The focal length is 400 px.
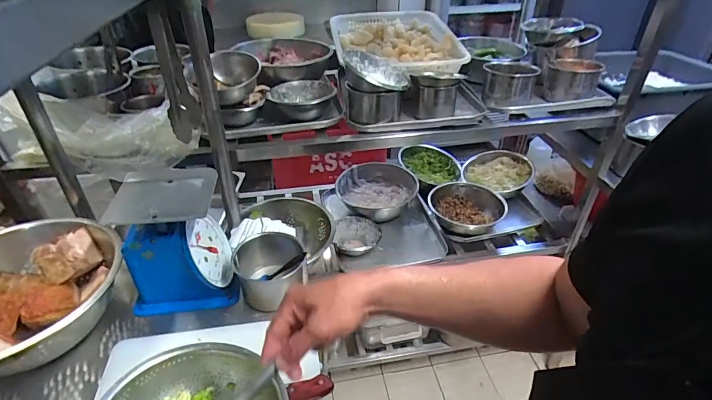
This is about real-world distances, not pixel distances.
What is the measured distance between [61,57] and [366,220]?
95.8cm

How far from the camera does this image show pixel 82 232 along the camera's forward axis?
0.781 metres

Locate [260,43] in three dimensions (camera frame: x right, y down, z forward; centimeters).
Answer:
(-29.8, -49.0, 126.5)

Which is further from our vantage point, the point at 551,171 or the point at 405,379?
the point at 551,171

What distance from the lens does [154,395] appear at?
563mm

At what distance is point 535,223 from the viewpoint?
1329 millimetres

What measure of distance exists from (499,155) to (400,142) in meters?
0.730

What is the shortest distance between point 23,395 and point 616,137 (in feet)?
4.675

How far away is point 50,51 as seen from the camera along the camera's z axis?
1.067 m

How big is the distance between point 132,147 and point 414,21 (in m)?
1.030

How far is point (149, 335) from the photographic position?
2.351 feet

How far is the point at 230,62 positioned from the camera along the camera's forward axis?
3.240 feet

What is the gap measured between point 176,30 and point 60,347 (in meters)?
0.550

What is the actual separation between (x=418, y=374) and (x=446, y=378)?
10.6cm

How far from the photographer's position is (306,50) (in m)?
1.220

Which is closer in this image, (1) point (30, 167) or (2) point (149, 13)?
(2) point (149, 13)

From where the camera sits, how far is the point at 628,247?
0.243m

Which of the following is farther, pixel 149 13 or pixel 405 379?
pixel 405 379

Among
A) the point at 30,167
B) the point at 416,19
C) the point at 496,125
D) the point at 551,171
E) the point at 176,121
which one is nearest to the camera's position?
the point at 176,121

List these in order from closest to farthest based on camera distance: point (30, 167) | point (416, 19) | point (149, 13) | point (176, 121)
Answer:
1. point (149, 13)
2. point (176, 121)
3. point (30, 167)
4. point (416, 19)

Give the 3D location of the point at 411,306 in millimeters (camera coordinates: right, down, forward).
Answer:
(62, 118, 448)

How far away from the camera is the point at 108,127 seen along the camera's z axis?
2.619ft

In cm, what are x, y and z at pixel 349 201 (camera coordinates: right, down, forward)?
(-2.1, 0.6, 141.2)
